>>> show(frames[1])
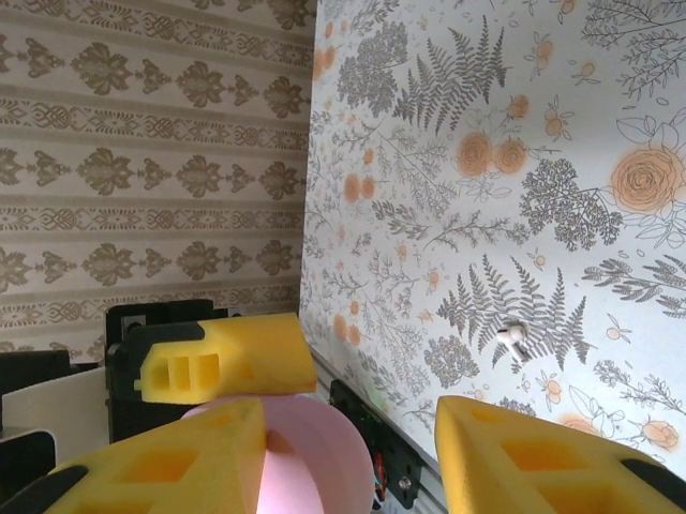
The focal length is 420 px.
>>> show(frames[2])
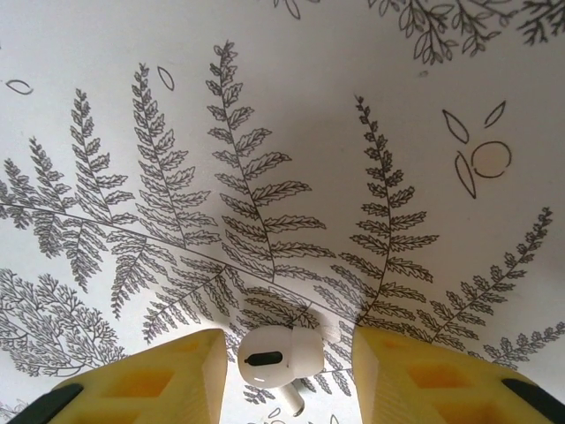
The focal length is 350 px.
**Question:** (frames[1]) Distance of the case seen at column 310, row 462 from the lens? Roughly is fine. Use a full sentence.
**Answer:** Measured from the camera, the case seen at column 310, row 462 is 9 cm away.

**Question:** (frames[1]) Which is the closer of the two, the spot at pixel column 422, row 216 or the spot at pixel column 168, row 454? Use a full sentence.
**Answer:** Between the spot at pixel column 422, row 216 and the spot at pixel column 168, row 454, the one closer to the camera is the spot at pixel column 168, row 454.

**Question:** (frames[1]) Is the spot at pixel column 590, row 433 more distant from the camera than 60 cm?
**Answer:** No

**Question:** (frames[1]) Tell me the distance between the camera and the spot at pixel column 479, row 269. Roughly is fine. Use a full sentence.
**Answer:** The spot at pixel column 479, row 269 is at a depth of 38 cm.

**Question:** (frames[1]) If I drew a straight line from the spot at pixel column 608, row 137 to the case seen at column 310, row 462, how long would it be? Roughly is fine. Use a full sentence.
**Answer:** Measured point to point, the spot at pixel column 608, row 137 and the case seen at column 310, row 462 are 29 cm apart.

